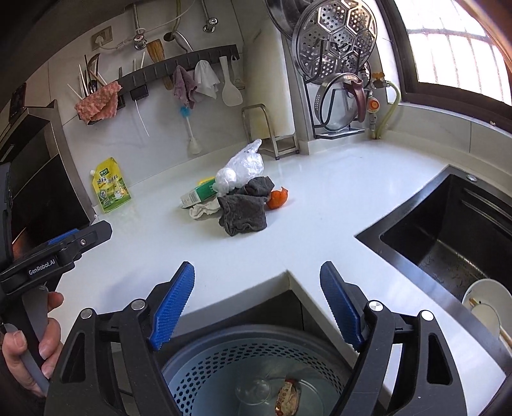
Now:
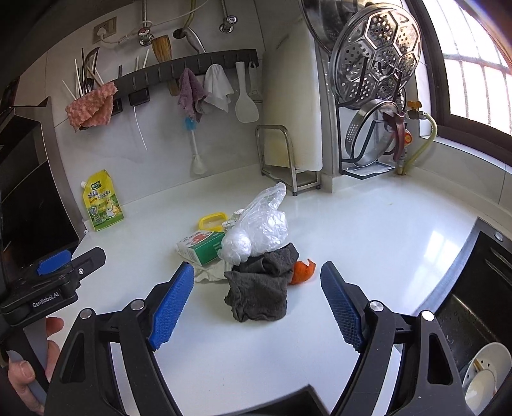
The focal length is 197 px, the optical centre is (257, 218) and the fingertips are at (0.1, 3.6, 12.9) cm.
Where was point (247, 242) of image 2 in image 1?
[233, 172]
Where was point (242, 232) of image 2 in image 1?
[229, 168]
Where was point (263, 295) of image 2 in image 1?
[247, 208]
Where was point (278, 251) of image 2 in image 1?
[256, 178]
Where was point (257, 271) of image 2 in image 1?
[241, 193]
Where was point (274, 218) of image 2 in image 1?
[252, 157]
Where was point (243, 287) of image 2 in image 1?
[231, 203]
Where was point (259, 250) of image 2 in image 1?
[242, 180]
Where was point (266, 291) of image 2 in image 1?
[248, 203]
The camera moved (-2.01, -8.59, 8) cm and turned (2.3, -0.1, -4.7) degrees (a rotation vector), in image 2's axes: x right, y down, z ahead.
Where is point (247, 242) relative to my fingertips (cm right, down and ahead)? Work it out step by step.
In image 1: (233, 172)
Lens distortion: small
With the camera's turn undone = (233, 172) rotated by (-2.3, 0.1, 4.7) degrees = (237, 178)
Parallax in y = 178 - 242 = -64 px
Pixels from centre = 178 - 218 = -40 px
Depth = (focal length * move down - pixels from centre * move ahead) / parallax = (197 * (-8.59) - (-40) * 8) / (-64) = (-1692.23 - (-320)) / (-64) = -1372.23 / (-64) = 21.4 cm
Right of the camera = (x - centre x) * depth / focal length = (247 - 257) * 21.4 / 197 = -1.1 cm
Down from the camera = (y - centre y) * depth / focal length = (242 - 218) * 21.4 / 197 = 2.6 cm
From the fingertips = (right, down, depth) - fingertips = (-1.1, 2.6, 21.4) - (0.1, 3.6, 12.9) = (-1.2, -1.0, 8.5) cm
Would the fingertips close on that exact spot? no
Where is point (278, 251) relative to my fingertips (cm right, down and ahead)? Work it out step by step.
In image 1: (256, 178)
Lens distortion: small
With the camera's turn undone = (256, 178) rotated by (-2.3, 0.1, 4.7) degrees = (259, 186)
Parallax in y = 186 - 251 = -65 px
Pixels from centre = 186 - 218 = -32 px
Depth = (focal length * move down - pixels from centre * move ahead) / parallax = (197 * (-8.59) - (-32) * 8) / (-65) = (-1692.23 - (-256)) / (-65) = -1436.23 / (-65) = 22.1 cm
Right of the camera = (x - centre x) * depth / focal length = (278 - 257) * 22.1 / 197 = 2.4 cm
Down from the camera = (y - centre y) * depth / focal length = (251 - 218) * 22.1 / 197 = 3.7 cm
From the fingertips = (right, down, depth) - fingertips = (2.4, 3.7, 22.1) - (0.1, 3.6, 12.9) = (2.3, 0.1, 9.2) cm
Would the fingertips close on that exact spot? no
